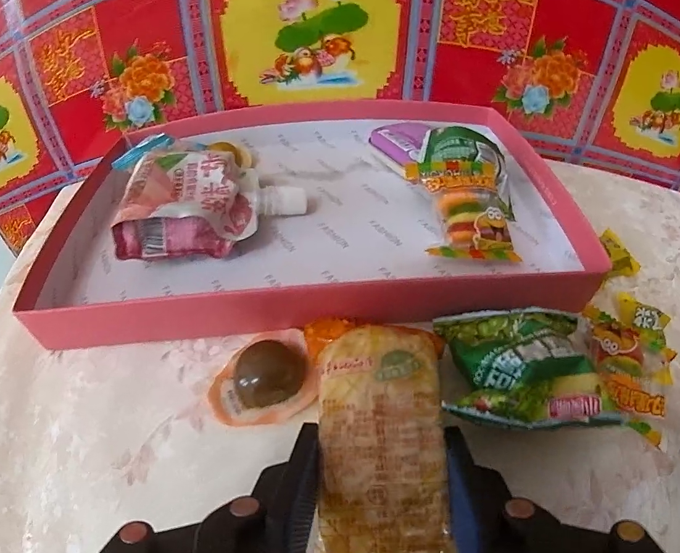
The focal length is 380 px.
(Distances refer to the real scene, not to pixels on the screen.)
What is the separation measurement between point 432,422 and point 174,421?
9.7 centimetres

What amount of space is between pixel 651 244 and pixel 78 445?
352mm

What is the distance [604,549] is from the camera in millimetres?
50

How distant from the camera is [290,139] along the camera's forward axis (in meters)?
0.26

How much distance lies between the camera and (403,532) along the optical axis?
0.277 ft

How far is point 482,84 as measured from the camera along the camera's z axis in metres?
0.24

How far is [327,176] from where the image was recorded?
0.761 ft

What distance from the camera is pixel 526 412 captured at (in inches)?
4.05

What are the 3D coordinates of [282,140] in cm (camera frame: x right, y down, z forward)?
(-4.3, -10.0, 26.4)

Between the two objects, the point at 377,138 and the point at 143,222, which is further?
the point at 377,138

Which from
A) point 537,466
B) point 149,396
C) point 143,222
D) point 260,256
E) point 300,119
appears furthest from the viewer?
point 300,119

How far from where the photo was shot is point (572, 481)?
0.345 feet

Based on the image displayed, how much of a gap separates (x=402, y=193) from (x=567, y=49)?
0.572 feet

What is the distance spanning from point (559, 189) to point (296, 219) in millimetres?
144

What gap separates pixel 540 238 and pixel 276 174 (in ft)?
0.54

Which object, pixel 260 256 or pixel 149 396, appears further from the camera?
pixel 260 256

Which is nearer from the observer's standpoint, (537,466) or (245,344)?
(537,466)

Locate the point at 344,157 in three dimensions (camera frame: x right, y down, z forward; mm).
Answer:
(2, -81, 248)

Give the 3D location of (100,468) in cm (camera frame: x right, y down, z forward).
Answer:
(-9.9, 7.1, 11.5)

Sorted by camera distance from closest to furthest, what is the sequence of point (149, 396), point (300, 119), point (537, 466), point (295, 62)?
point (537, 466)
point (149, 396)
point (295, 62)
point (300, 119)

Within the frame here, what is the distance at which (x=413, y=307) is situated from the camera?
0.470 ft

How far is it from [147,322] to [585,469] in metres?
0.18

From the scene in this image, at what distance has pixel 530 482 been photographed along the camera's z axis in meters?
0.11
